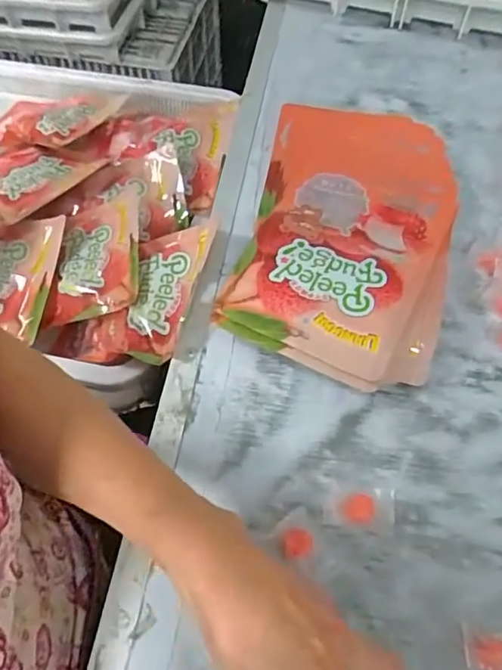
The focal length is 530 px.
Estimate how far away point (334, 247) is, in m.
0.513
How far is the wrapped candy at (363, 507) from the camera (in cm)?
39.6
